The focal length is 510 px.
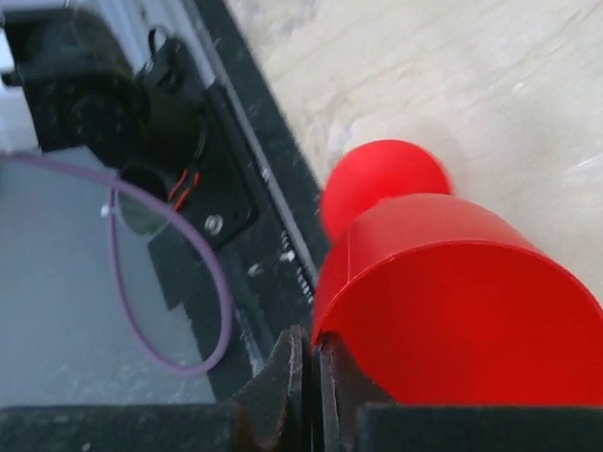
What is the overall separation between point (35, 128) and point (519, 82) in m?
0.287

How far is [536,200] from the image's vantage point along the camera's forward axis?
0.269m

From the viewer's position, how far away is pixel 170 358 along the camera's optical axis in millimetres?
410

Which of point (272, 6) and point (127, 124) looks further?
point (272, 6)

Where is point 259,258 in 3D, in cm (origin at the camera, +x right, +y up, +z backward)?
(-3.0, -2.4, -37.4)

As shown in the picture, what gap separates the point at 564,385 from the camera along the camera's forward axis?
0.428 feet

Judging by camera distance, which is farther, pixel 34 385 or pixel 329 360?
pixel 34 385

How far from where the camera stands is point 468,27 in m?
0.304

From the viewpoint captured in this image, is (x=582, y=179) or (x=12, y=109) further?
(x=12, y=109)

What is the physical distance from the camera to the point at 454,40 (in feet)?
1.013

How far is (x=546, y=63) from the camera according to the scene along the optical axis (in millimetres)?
275

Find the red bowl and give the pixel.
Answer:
(472, 309)

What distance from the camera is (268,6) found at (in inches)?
15.99

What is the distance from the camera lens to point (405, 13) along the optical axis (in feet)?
1.088

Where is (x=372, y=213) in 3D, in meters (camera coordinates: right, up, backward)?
(0.023, 0.004, -0.160)

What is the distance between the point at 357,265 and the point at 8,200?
1.934 feet

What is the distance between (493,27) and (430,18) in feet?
0.140

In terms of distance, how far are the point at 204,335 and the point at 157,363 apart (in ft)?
0.180
